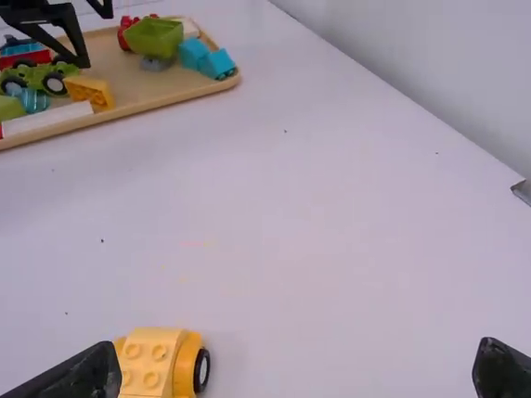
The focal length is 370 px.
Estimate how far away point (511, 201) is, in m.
0.357
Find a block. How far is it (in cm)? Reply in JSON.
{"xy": [83, 87], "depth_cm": 43.9}
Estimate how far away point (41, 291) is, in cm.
28.7
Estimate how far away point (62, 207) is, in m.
0.347
